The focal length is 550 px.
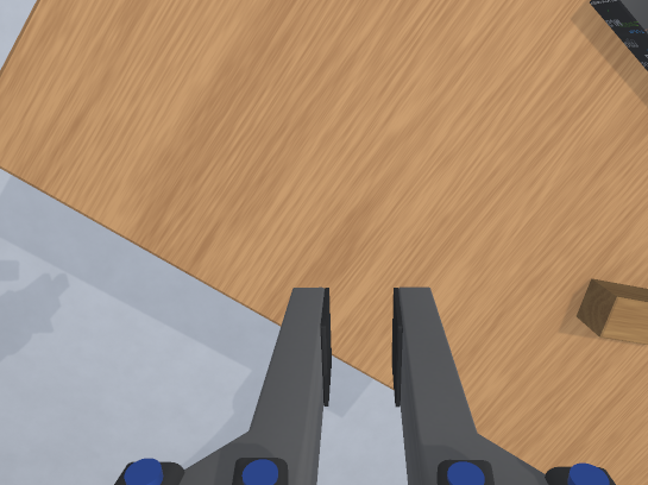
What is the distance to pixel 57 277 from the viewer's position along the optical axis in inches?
43.09

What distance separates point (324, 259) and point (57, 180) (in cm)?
13.4

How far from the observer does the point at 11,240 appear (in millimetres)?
1062

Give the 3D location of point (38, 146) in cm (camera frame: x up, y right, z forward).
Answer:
(4.4, -13.2, 25.7)

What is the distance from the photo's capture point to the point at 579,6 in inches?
10.14

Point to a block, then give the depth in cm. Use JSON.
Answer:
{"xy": [641, 315], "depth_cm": 28.8}

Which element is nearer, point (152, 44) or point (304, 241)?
point (152, 44)

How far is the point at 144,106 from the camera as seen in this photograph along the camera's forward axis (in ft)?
0.836

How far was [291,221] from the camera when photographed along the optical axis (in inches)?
11.01

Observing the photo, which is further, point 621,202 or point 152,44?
point 621,202

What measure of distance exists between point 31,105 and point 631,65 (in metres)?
0.286

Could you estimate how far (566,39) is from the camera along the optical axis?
26.2 cm

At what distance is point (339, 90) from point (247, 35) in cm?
4.8

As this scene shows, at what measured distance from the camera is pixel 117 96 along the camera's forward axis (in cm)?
25.2

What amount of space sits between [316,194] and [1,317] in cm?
106.8

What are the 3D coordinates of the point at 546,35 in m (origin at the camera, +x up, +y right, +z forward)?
(0.099, 0.106, 0.261)

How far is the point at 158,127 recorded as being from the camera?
0.848ft
